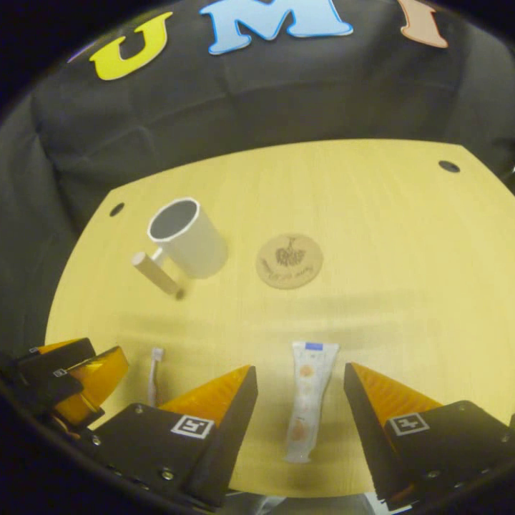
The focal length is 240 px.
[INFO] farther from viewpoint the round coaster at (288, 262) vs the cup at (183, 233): round coaster
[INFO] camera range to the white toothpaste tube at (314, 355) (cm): 24
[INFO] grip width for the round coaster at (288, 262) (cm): 9
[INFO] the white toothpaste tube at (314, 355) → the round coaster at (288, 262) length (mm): 147
